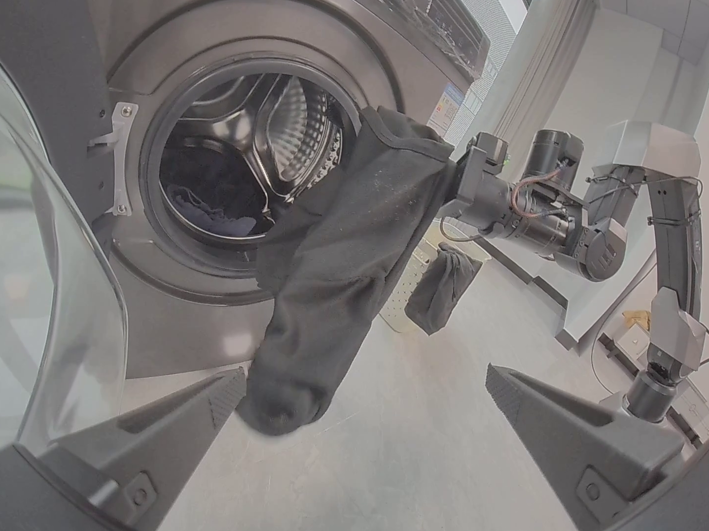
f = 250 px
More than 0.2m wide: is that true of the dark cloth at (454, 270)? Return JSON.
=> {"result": false}
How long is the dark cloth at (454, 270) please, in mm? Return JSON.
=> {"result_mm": 264}
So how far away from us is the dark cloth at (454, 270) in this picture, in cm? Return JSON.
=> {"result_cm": 70.1}
